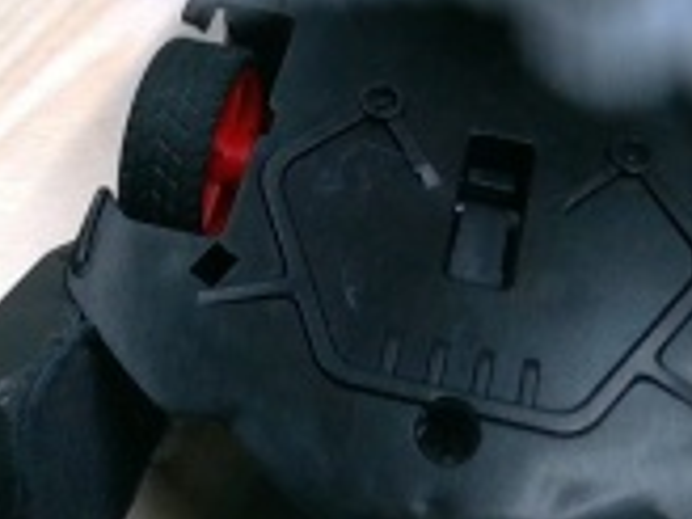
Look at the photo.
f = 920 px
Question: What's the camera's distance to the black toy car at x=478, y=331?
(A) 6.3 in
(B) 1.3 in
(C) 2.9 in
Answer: C

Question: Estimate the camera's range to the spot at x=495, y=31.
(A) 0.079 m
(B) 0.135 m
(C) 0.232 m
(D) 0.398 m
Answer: A

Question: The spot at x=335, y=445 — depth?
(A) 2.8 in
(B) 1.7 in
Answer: A

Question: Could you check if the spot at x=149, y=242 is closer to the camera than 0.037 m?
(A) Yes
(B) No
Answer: B

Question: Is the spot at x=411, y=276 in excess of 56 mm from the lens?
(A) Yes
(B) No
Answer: A

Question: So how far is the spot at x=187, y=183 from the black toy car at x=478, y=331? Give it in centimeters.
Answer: 2.7 cm

